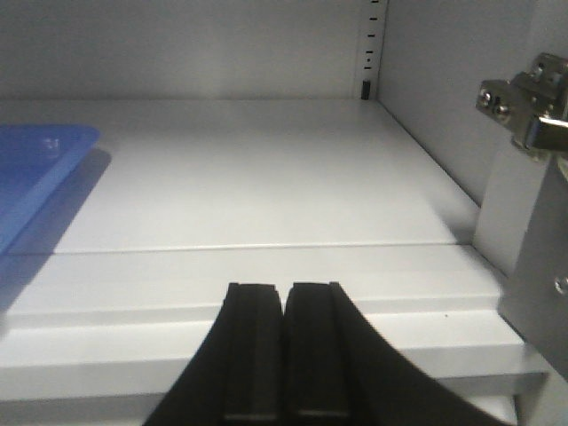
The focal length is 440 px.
- Is it point (58, 402) or point (307, 409) that's closer to the camera?
- Point (307, 409)
- Which of point (11, 272) or point (239, 349) is the shorter distance from the camera?
- Point (239, 349)
- Guess how far point (79, 20) is from the lens. Roughly is fine.
- 521 millimetres
